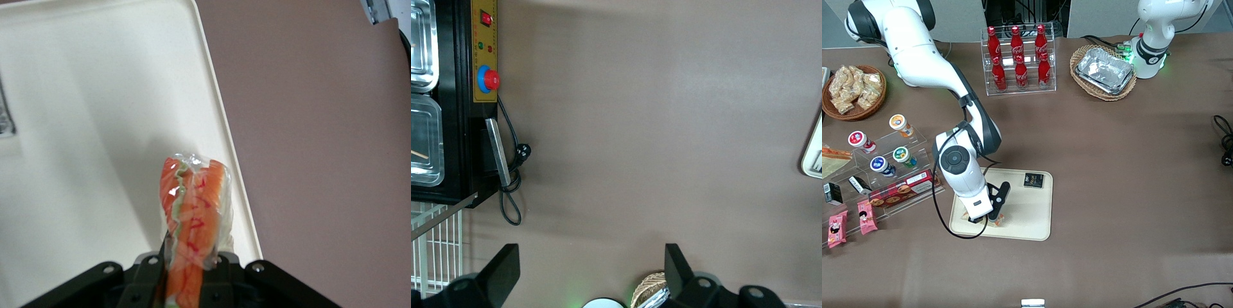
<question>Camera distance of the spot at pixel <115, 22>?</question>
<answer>From the viewpoint of this photo, the spot at pixel <115, 22> is 24.6 cm away.</answer>
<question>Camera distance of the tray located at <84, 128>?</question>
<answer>From the viewpoint of this photo, the tray located at <84, 128> is 24.3 cm away.</answer>
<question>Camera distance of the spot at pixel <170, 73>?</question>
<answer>From the viewpoint of this photo, the spot at pixel <170, 73> is 25.6 cm away.</answer>
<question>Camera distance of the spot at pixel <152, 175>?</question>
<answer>From the viewpoint of this photo, the spot at pixel <152, 175> is 25.5 cm away.</answer>
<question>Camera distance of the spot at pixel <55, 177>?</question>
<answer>From the viewpoint of this photo, the spot at pixel <55, 177> is 23.9 cm away.</answer>
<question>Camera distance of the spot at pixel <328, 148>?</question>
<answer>From the viewpoint of this photo, the spot at pixel <328, 148> is 29.0 cm away.</answer>
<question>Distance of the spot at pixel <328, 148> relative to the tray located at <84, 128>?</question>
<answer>The direct distance between the tray located at <84, 128> and the spot at pixel <328, 148> works out to 26.9 cm.</answer>
